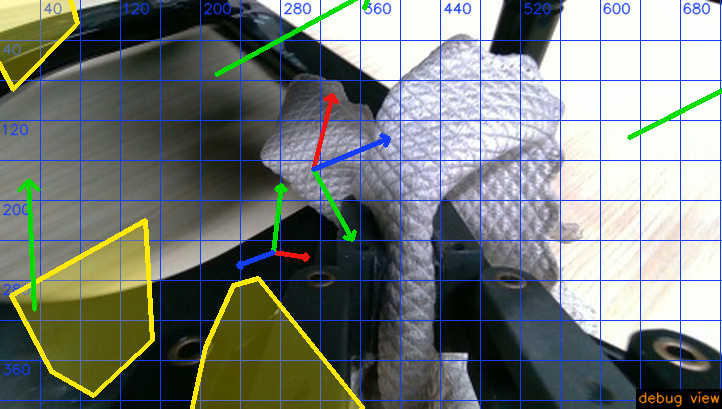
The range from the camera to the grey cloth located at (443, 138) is nine centimetres.
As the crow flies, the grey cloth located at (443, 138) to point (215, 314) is eight centimetres.
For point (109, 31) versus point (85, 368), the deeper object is point (109, 31).
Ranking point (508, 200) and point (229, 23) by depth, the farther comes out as point (229, 23).
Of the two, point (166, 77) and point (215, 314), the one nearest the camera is point (215, 314).
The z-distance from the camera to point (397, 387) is eight centimetres.
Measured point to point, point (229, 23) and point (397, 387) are twenty-five centimetres apart.
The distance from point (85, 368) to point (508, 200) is twelve centimetres.
